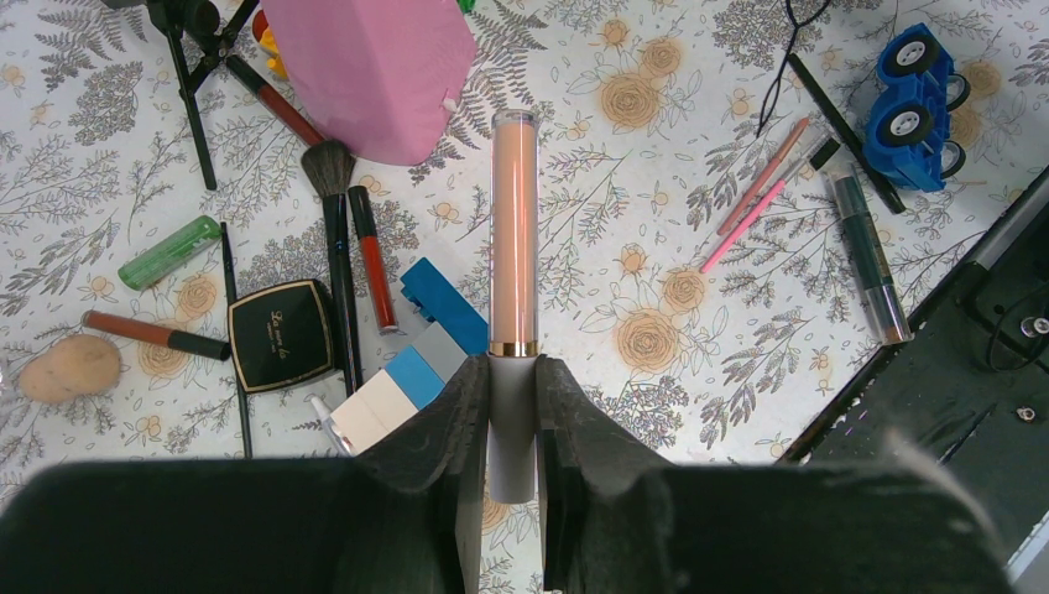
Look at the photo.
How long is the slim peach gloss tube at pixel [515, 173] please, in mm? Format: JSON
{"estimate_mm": 106}

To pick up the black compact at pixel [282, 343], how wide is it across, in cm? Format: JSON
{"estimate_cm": 6.5}

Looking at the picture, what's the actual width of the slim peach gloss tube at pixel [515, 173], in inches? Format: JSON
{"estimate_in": 0.5}

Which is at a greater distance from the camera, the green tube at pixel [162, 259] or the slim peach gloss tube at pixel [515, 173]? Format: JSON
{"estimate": "green tube"}

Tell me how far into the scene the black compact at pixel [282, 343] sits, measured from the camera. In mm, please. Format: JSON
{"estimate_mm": 337}

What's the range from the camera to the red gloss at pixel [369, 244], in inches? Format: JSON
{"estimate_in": 14.0}

